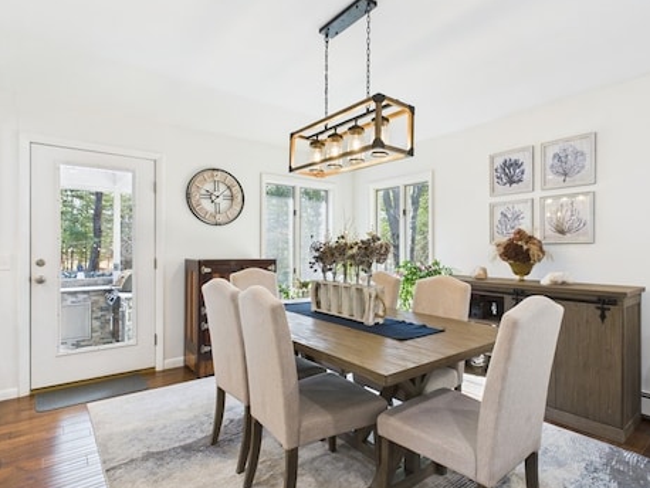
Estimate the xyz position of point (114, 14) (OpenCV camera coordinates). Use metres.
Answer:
(-1.30, -1.43, 2.52)

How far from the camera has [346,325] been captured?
245 cm

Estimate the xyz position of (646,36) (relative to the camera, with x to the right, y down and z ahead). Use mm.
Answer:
(2054, -1327, 2353)

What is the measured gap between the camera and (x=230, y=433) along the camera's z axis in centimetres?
277

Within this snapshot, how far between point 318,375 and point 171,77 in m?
2.72

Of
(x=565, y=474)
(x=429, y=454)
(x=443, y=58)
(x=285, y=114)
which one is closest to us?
(x=429, y=454)

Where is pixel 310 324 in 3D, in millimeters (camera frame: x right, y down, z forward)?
(-83, 499, 2518)

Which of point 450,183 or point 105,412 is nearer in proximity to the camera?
point 105,412

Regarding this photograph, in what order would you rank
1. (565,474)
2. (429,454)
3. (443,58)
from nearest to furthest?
(429,454) → (565,474) → (443,58)

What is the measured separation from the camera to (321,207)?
539 cm

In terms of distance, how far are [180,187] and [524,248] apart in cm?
336

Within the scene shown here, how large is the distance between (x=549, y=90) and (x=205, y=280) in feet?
11.5

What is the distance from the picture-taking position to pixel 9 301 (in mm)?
3420

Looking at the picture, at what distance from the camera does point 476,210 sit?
396 centimetres

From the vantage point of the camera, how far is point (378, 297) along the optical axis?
242cm

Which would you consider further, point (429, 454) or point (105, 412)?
point (105, 412)

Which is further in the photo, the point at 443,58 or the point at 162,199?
the point at 162,199

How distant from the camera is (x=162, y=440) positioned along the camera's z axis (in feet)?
8.78

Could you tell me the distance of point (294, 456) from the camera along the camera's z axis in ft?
5.99

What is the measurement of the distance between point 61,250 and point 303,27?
9.26ft

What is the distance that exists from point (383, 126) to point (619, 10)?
153cm

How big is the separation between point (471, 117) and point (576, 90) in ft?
3.15

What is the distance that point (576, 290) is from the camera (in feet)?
8.86
